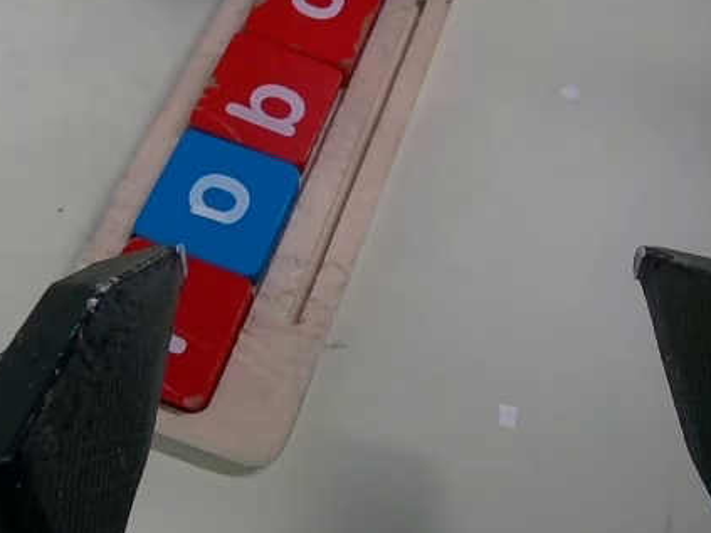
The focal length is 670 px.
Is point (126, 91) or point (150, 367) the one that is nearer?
point (150, 367)

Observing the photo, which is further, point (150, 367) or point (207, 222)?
point (207, 222)

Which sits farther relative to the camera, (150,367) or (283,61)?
(283,61)

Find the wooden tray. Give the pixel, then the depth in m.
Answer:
(370,116), 0.174 m

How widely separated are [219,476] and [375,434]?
35 mm

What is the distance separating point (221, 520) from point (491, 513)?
5.7 cm

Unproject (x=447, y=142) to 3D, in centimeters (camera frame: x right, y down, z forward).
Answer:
(2.5, -3.4, 17.7)

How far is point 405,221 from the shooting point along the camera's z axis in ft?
0.55

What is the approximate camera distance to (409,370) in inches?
6.10

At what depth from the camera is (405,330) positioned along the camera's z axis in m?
0.16

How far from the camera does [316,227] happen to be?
0.529 ft

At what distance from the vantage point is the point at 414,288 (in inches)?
6.38

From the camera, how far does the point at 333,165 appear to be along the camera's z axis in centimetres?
16.7

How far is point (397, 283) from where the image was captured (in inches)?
6.38

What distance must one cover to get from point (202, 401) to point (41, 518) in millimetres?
82

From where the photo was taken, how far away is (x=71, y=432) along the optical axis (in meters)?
0.07

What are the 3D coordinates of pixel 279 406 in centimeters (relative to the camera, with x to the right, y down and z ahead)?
(-1.7, 3.0, 14.7)

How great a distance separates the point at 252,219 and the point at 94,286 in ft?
0.26
